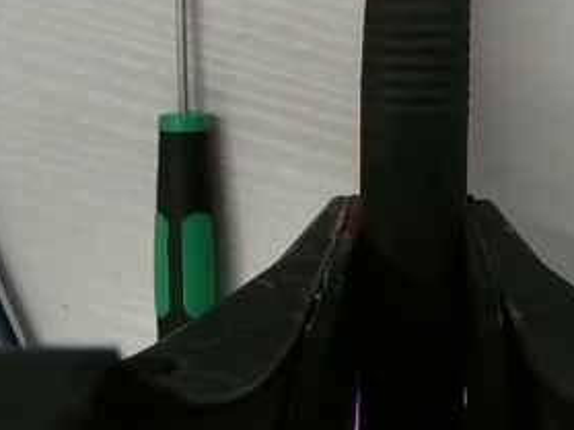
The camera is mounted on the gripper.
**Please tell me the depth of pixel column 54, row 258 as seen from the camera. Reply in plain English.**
That's 18.2 centimetres.

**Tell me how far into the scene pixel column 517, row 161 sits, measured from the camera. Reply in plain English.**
It's 15.6 centimetres away.

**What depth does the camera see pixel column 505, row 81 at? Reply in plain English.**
I'd estimate 15.2 centimetres.

